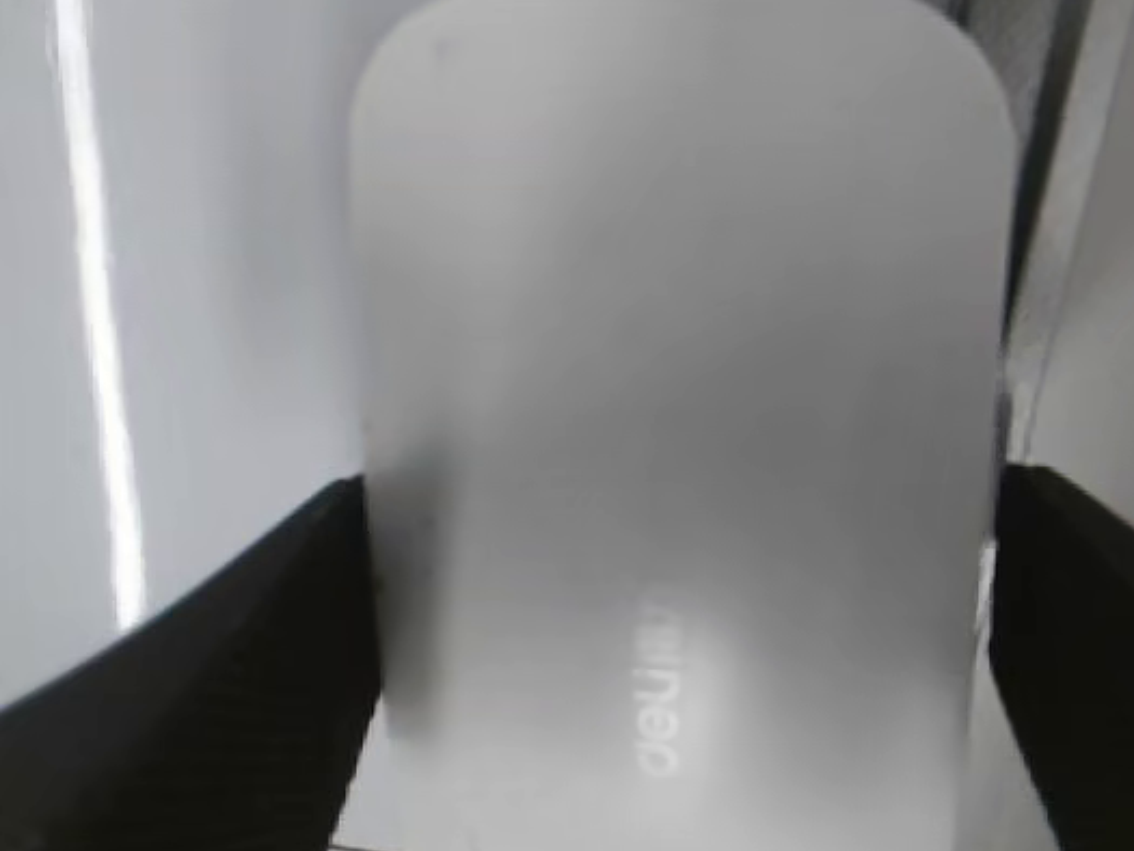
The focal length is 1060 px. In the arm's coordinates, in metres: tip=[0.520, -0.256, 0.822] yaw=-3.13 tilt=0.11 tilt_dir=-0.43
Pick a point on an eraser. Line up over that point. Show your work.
Eraser: at (681, 402)
Where the gripper would land: (685, 541)
Offset right in the picture ≈ 0.001 m
Offset up in the picture ≈ 0.024 m
Picture right, in the arm's axes = (cos(yaw), sin(yaw)) = (cos(-3.13), sin(-3.13)) = (-1.000, -0.012)
Picture up, in the arm's axes = (-sin(yaw), cos(yaw)) = (0.012, -1.000)
Move = offset right × picture right + offset up × picture up = 0.001 × (-1.000, -0.012) + 0.024 × (0.012, -1.000) = (-0.001, -0.024) m
Goal = tip + move = (0.520, -0.256) + (-0.001, -0.024) = (0.519, -0.280) m
Distance to move = √((-0.001)² + (-0.024)²) = 0.024 m
Lined up already (within 0.02 m)? 0.024 ≥ 0.02, so no
